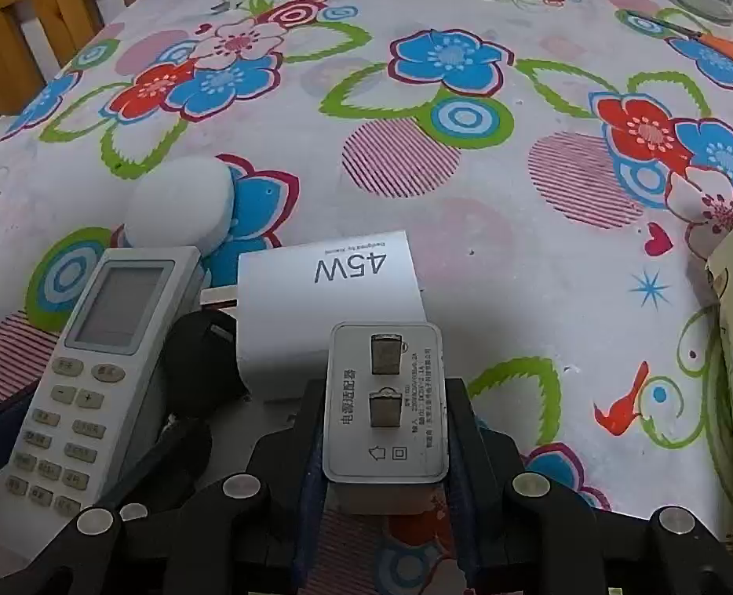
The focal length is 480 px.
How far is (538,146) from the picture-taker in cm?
21.0

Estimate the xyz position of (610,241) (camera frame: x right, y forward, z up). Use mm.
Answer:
(98, 177, 22)

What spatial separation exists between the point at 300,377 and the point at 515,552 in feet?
0.276

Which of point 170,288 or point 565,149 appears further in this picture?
point 565,149

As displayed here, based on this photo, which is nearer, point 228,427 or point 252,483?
point 252,483

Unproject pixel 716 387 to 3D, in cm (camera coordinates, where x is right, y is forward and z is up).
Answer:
(12.5, 13.8, -3.4)

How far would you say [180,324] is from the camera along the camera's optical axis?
0.145 m

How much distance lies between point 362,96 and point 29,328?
0.200 meters

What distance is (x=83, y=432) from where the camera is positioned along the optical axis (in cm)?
12.0

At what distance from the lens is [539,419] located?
0.141m

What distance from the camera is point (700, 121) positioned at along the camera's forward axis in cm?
22.1

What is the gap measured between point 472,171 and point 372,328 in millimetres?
119

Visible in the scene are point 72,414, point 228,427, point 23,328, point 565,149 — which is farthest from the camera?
point 565,149

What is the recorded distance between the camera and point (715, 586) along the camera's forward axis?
0.160ft

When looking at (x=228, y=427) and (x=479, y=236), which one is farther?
(x=479, y=236)

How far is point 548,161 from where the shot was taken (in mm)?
204

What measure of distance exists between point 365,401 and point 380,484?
19 mm

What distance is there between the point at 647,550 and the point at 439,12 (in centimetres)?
34.1

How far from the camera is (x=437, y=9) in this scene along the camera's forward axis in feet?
0.992

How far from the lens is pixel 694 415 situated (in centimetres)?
13.4

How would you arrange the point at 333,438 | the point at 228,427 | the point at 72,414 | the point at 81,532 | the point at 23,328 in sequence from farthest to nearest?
the point at 23,328 > the point at 228,427 > the point at 72,414 > the point at 333,438 > the point at 81,532

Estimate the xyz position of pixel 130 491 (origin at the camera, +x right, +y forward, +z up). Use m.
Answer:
(-0.056, 0.098, -0.047)
